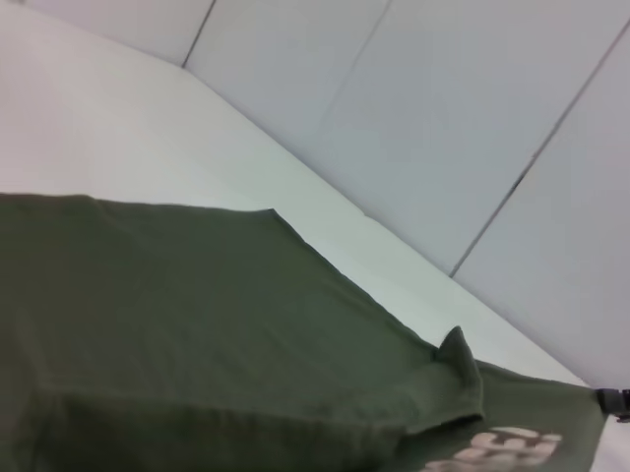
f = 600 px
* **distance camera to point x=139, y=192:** 58.7 cm.
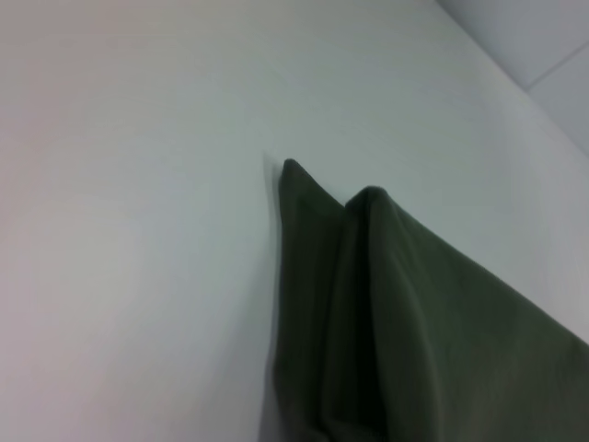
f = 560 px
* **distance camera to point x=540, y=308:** 46.0 cm.
